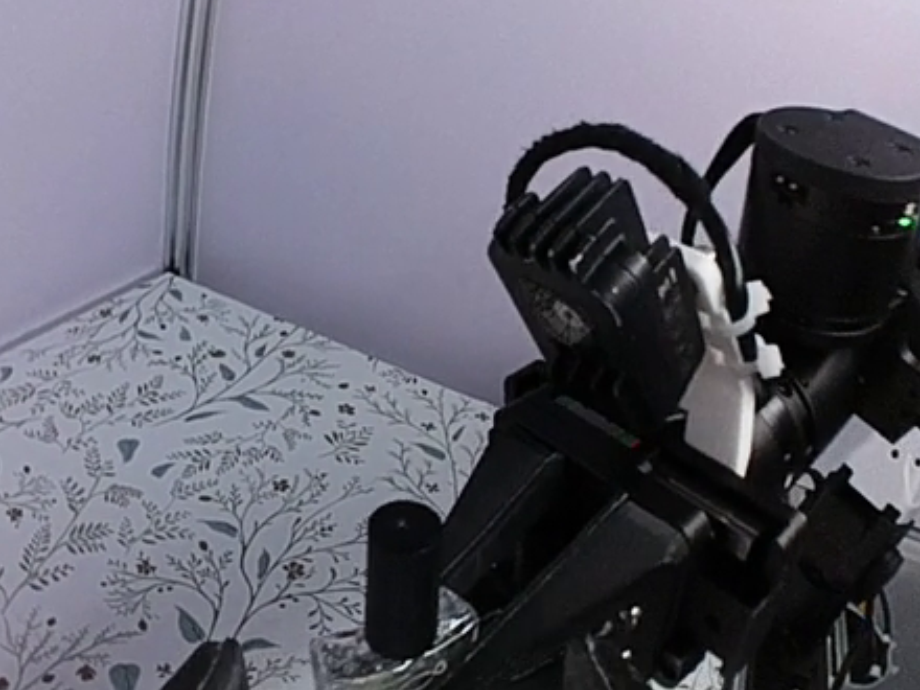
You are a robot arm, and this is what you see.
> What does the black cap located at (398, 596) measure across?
14 mm.
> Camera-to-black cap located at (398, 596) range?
133 mm.
